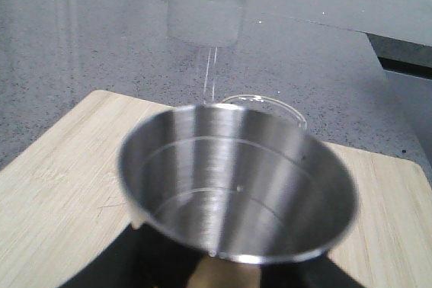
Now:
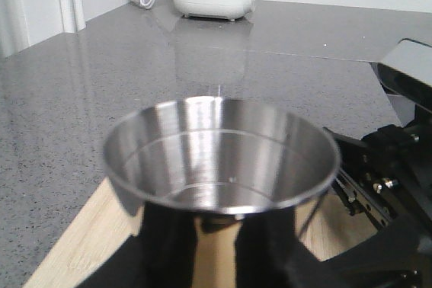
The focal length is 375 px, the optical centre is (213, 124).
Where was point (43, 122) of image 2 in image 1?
[21, 46]
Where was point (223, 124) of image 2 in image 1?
moved
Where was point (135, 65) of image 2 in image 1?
[125, 8]
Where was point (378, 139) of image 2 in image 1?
moved
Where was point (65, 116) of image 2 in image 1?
[45, 44]
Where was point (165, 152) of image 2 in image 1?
moved
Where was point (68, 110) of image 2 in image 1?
[48, 39]
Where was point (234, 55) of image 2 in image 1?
[229, 11]
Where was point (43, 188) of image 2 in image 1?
[13, 106]
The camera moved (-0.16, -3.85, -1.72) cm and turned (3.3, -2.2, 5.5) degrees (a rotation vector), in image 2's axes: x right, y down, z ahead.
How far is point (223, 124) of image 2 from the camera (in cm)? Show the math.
Same point in image 1: it moved, so can't triangulate
Depth by eye ≈ 9.6 cm
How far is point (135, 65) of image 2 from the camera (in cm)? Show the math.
Same point in image 1: (125, 8)
Lens distortion: small
Without the rotation = (125, 8) rotated by (-3.3, 2.2, -5.5) degrees = (132, 40)
Disparity in y = 40 - 65 = -25 px
Pixels from centre = 40 - 124 = -84 px
Depth = (focal length × move down - pixels from centre × move ahead) / disparity = (375 × (-3.85) - (-84) × (-1.72)) / (-25) = (-1443.75 - 144.48) / (-25) = -1588.23 / (-25) = 63.5 cm
